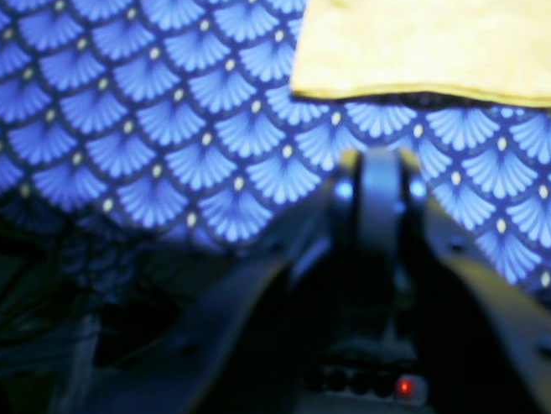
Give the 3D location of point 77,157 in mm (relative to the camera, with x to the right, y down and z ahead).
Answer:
(-91, -23, 239)

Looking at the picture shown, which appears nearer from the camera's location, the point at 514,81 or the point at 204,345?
the point at 204,345

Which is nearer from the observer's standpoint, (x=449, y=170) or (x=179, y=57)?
(x=449, y=170)

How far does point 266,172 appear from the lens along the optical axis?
0.216 m

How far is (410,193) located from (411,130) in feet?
0.385

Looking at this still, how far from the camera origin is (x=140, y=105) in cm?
24.1

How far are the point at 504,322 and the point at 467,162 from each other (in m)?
0.151

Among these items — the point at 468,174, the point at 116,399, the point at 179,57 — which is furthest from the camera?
the point at 179,57

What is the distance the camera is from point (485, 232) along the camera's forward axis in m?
0.189

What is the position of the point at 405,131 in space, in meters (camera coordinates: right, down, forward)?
(0.061, -0.036, 0.208)

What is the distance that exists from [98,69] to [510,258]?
22.0 cm

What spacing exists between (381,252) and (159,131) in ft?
0.540

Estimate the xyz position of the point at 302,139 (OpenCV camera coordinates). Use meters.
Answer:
(0.013, -0.032, 0.216)

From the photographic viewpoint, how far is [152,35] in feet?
0.817

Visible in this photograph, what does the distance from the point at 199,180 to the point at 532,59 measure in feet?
0.553

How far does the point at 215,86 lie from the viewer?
235mm

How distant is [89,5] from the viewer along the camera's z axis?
0.852ft

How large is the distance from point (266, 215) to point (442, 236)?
0.130m

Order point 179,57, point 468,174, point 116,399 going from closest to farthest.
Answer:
1. point 116,399
2. point 468,174
3. point 179,57

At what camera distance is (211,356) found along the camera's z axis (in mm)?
64

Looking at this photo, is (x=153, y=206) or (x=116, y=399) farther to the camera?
(x=153, y=206)

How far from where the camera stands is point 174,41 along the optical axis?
0.246 meters

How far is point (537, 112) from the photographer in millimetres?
196
